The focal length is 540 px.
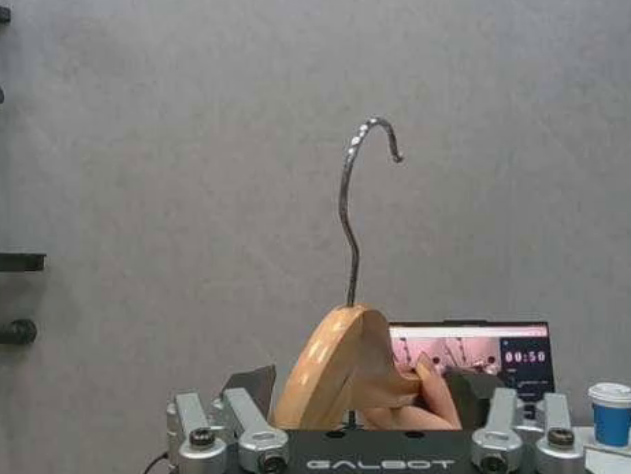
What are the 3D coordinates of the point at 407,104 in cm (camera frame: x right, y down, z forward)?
(20.7, -29.6, 121.6)

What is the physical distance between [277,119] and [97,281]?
0.545 meters

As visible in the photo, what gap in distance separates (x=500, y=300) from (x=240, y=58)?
801mm

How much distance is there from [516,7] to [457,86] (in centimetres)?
22.2

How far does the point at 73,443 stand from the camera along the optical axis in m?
1.228

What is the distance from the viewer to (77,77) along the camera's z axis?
1.244 metres

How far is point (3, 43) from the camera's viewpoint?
1.251m

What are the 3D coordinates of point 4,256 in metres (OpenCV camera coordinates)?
(-0.640, 0.042, 1.131)

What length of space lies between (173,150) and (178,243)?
0.210 meters

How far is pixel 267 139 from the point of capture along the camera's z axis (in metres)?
1.226

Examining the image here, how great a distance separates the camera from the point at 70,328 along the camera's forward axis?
1.233 m

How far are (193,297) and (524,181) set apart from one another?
79.2cm

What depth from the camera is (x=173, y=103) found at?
48.62 inches

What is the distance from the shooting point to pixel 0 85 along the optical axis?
1250 millimetres

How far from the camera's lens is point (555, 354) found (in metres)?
1.192

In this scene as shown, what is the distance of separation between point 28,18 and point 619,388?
1.490 m

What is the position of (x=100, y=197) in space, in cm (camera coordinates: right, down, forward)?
(-48.3, -8.7, 123.7)

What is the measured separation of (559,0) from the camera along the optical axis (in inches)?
47.51
